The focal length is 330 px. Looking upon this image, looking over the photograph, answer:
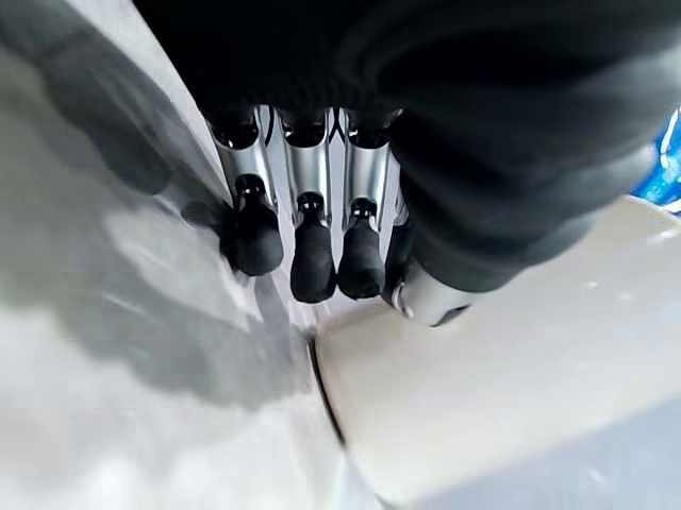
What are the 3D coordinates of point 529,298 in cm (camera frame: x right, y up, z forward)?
(8.6, -1.1, 15.9)

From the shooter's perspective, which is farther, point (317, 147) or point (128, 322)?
point (317, 147)

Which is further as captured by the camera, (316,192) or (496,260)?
(316,192)

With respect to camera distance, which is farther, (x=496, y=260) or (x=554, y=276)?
(x=554, y=276)

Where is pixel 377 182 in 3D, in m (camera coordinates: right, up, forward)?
(0.012, 0.037, 0.133)

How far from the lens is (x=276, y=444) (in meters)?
0.096

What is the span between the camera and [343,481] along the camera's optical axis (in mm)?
144

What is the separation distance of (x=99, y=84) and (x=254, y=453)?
0.092 meters

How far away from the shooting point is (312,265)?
0.421 feet

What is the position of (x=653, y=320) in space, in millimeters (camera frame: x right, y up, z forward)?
(128, -19, 139)

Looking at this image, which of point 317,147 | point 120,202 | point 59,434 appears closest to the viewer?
point 59,434

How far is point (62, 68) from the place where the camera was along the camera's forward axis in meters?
0.061

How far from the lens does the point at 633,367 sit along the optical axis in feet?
0.466

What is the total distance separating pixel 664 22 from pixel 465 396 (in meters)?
0.153

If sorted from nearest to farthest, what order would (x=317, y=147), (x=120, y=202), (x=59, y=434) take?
(x=59, y=434) < (x=120, y=202) < (x=317, y=147)

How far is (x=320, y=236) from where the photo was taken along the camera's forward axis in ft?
0.454

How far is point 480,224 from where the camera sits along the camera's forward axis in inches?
2.56

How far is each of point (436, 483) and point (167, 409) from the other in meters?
0.161

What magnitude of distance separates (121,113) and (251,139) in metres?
0.038

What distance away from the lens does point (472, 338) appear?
0.152 m

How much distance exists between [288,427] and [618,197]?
0.106m

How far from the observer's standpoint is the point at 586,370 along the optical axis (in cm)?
15.2

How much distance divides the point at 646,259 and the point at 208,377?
189 mm
